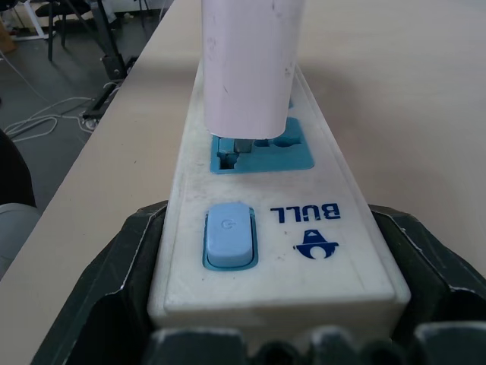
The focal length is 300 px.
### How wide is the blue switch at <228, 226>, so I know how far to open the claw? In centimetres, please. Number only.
1

